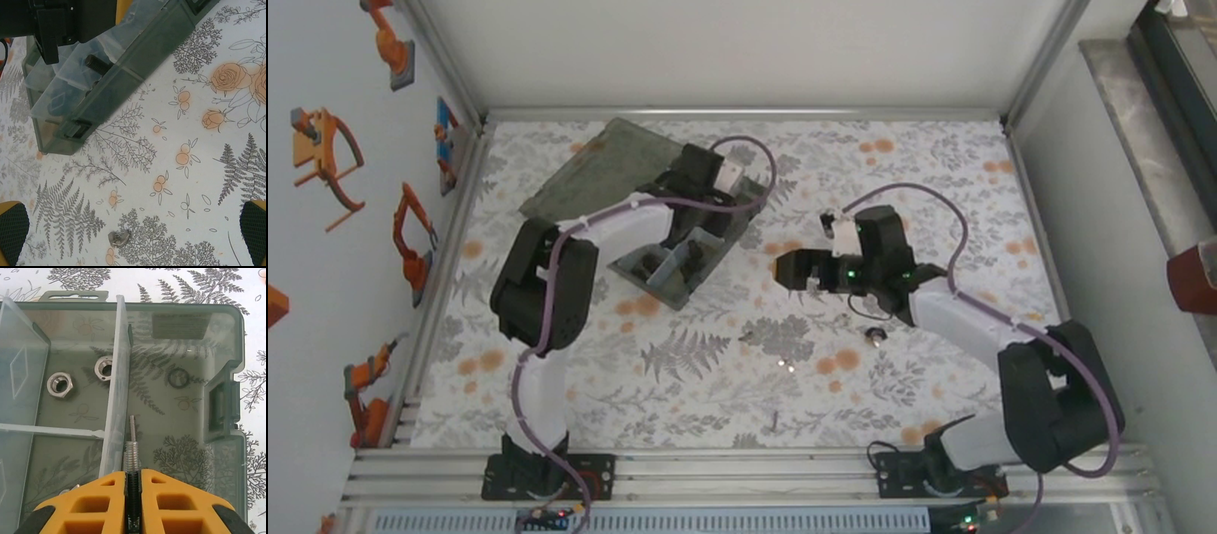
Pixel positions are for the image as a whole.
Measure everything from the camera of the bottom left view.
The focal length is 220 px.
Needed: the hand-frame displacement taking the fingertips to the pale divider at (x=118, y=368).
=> It needs 0.8 cm to the left, 3.9 cm up and 4.0 cm forward.
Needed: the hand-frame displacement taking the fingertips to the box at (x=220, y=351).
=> It needs 5.7 cm to the right, 4.0 cm up and 7.3 cm forward.
